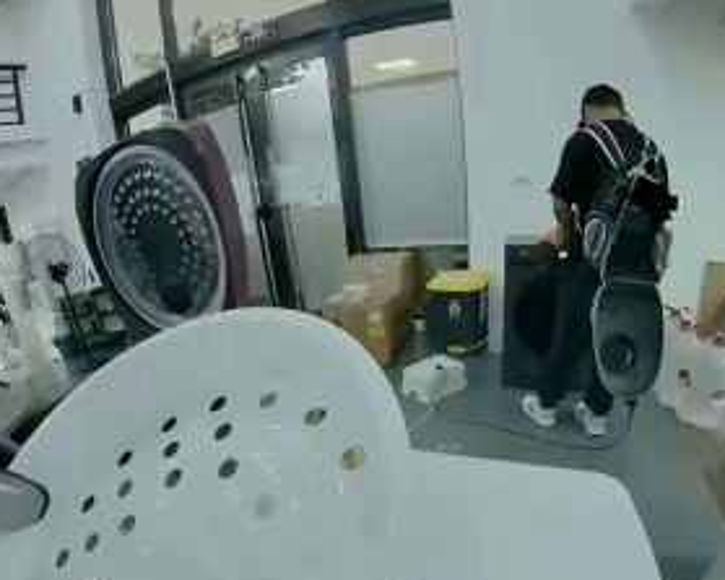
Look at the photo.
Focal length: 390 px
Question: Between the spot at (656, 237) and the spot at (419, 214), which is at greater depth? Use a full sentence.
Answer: Seen from the camera, of the spot at (656, 237) and the spot at (419, 214) the further one is the spot at (419, 214).

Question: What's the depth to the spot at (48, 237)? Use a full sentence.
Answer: The distance from the camera to the spot at (48, 237) is 3.71m.

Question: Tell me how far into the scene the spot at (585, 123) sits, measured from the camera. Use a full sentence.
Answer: The spot at (585, 123) has a depth from the camera of 1.50m.

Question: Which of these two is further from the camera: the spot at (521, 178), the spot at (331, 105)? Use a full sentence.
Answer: In this photo, of the spot at (521, 178) and the spot at (331, 105), the more distant one is the spot at (331, 105).

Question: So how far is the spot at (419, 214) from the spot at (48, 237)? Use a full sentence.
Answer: The vector from the spot at (419, 214) to the spot at (48, 237) has a length of 3.84m.

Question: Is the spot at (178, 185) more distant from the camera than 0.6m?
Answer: No.

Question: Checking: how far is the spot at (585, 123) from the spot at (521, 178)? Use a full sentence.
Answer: In the real scene, the spot at (585, 123) and the spot at (521, 178) are separated by 1.18m, point to point.

